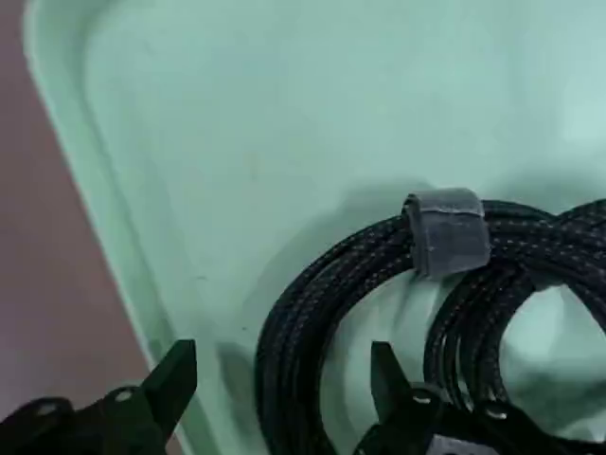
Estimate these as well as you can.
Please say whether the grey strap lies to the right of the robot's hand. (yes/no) Yes.
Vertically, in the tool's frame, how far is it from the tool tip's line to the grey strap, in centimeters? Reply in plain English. According to the wrist camera, the grey strap sits relative to the claw's center line at 5.5 centimetres up.
